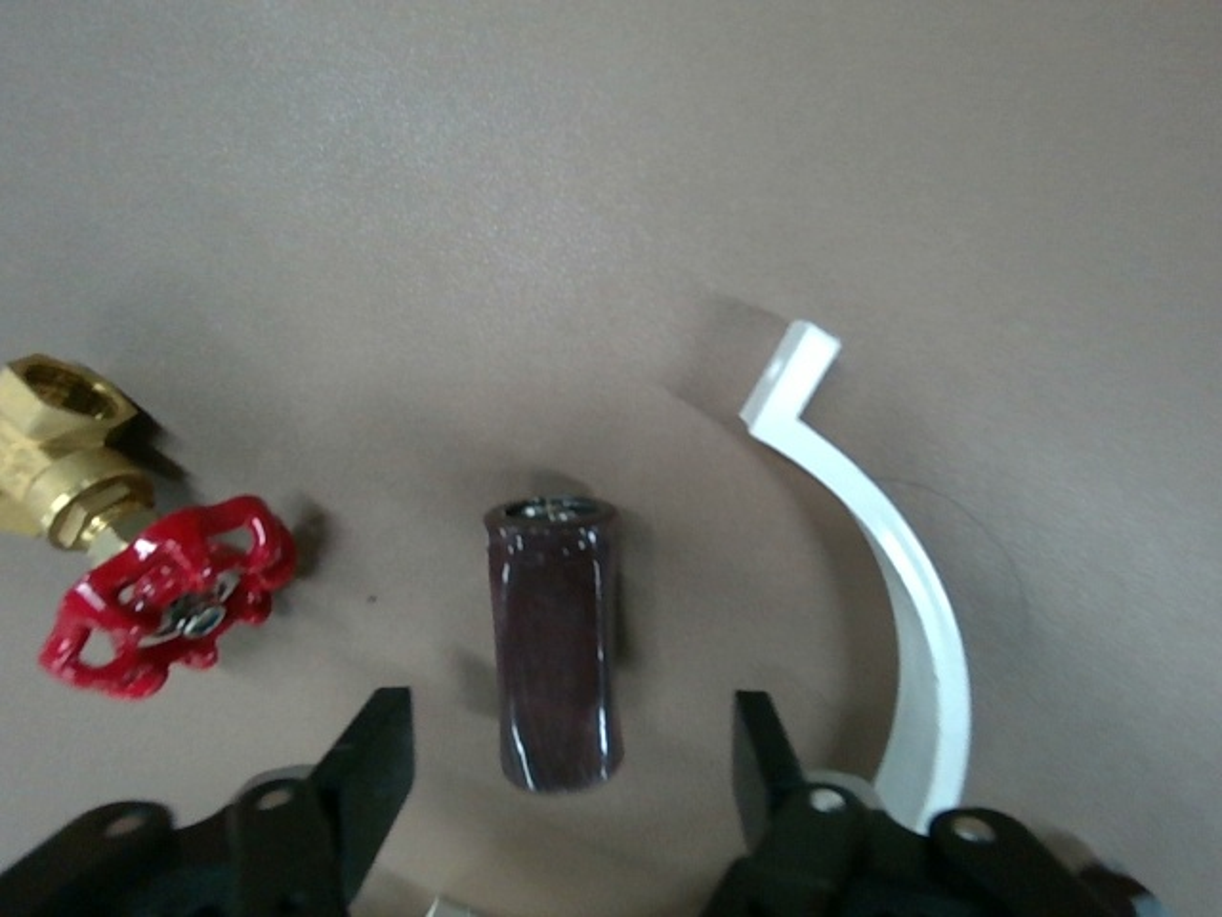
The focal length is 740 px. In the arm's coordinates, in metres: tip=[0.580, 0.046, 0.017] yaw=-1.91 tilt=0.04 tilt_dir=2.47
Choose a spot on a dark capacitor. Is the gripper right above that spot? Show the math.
Dark capacitor: pixel (554, 640)
Spot straight below the gripper: (570, 746)
Gap right in the picture ≈ -0.002 m
Gap up in the picture ≈ 0.027 m
Picture right, in the arm's axes = (cos(yaw), sin(yaw)) = (cos(-1.91), sin(-1.91)) = (-0.333, -0.943)
Picture up, in the arm's axes = (-sin(yaw), cos(yaw)) = (0.943, -0.333)
Move = gap right · picture right + gap up · picture up = -0.002 · (-0.333, -0.943) + 0.027 · (0.943, -0.333) = (0.026, -0.007) m
New position = tip + move = (0.580, 0.046) + (0.026, -0.007) = (0.606, 0.039) m
Length of the move = √(0.026² + (-0.007)²) = 0.027 m
Lined up (within 0.02 m)? 0.027 ≥ 0.02, so no
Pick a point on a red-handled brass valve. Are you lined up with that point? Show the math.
Red-handled brass valve: pixel (163, 602)
Spot straight below the gripper: (570, 746)
Gap right in the picture ≈ -0.077 m
Gap up in the picture ≈ 0.040 m
Picture right, in the arm's axes = (cos(yaw), sin(yaw)) = (cos(-1.91), sin(-1.91)) = (-0.333, -0.943)
Picture up, in the arm's axes = (-sin(yaw), cos(yaw)) = (0.943, -0.333)
Move = gap right · picture right + gap up · picture up = -0.077 · (-0.333, -0.943) + 0.040 · (0.943, -0.333) = (0.063, 0.059) m
New position = tip + move = (0.580, 0.046) + (0.063, 0.059) = (0.643, 0.105) m
Length of the move = √(0.063² + 0.059²) = 0.086 m
Lined up (within 0.02 m)? 0.086 ≥ 0.02, so no
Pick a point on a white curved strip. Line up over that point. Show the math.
White curved strip: pixel (898, 574)
Spot straight below the gripper: (570, 746)
Gap right in the picture ≈ 0.072 m
Gap up in the picture ≈ 0.038 m
Picture right, in the arm's axes = (cos(yaw), sin(yaw)) = (cos(-1.91), sin(-1.91)) = (-0.333, -0.943)
Picture up, in the arm's axes = (-sin(yaw), cos(yaw)) = (0.943, -0.333)
Move = gap right · picture right + gap up · picture up = 0.072 · (-0.333, -0.943) + 0.038 · (0.943, -0.333) = (0.012, -0.081) m
New position = tip + move = (0.580, 0.046) + (0.012, -0.081) = (0.592, -0.035) m
Length of the move = √(0.012² + (-0.081)²) = 0.082 m
Lined up already (within 0.02 m)? 0.082 ≥ 0.02, so no
